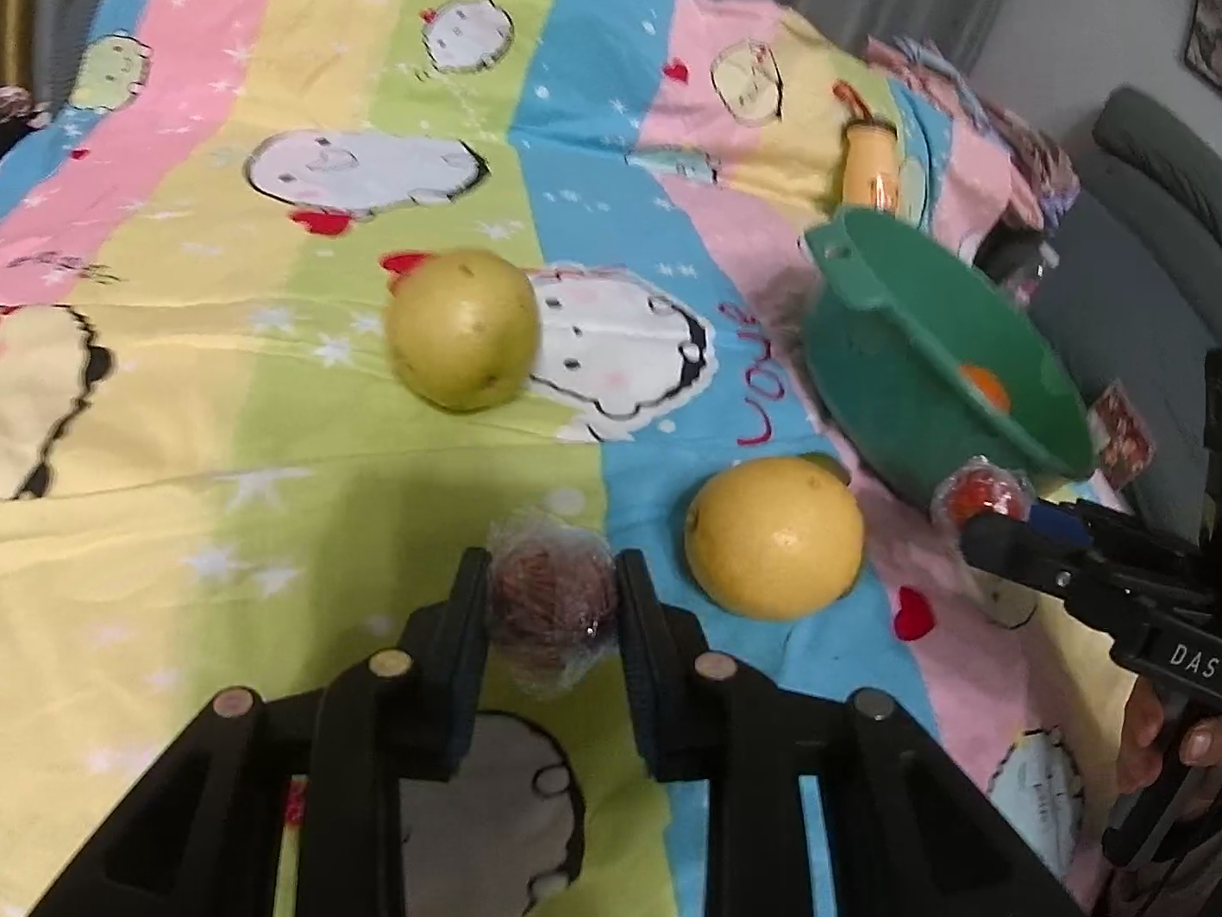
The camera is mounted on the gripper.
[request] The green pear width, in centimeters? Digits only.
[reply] 5.2
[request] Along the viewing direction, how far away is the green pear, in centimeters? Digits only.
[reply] 16.1
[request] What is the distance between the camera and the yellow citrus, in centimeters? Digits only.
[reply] 13.1
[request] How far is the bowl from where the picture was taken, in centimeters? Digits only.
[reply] 19.1
